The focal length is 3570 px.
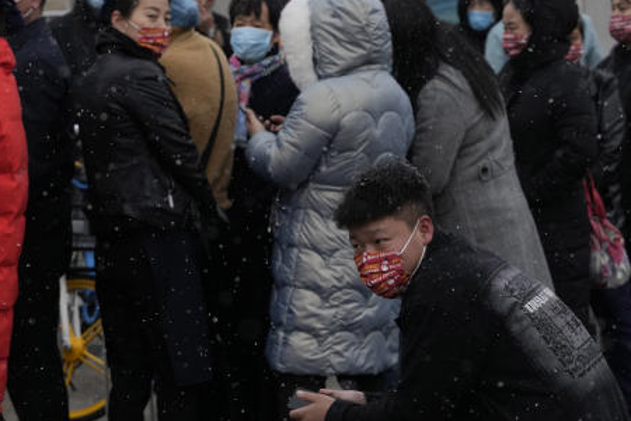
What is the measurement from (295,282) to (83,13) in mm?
3067

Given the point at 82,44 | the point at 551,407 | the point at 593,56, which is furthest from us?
the point at 593,56

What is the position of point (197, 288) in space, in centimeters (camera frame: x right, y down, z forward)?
(-44, 29, 1328)

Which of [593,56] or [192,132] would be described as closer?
[192,132]

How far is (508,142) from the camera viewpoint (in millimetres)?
13687

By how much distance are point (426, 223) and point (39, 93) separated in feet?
12.3

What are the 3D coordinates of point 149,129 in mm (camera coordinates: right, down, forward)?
(-603, -293, 12989)

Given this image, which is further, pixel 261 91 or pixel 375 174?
pixel 261 91

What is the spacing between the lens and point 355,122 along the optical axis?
13011 millimetres

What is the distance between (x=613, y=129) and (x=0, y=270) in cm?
431

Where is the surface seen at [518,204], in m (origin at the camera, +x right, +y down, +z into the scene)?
(0.77, -0.02, 13.63)

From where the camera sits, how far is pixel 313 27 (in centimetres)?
1317

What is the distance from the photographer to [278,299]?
13341mm

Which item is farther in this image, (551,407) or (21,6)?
(21,6)

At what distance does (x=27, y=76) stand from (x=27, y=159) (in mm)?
615

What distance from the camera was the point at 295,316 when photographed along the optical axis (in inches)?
519

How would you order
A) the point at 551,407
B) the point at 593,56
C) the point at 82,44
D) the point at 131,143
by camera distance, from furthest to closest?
1. the point at 593,56
2. the point at 82,44
3. the point at 131,143
4. the point at 551,407

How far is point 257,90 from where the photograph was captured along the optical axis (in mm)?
14584

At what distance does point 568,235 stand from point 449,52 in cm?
167

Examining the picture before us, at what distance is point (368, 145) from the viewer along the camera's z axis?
1305cm

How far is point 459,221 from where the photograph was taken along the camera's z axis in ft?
44.5

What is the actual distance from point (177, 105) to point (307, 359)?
1.06 meters

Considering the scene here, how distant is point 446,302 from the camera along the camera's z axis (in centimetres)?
980
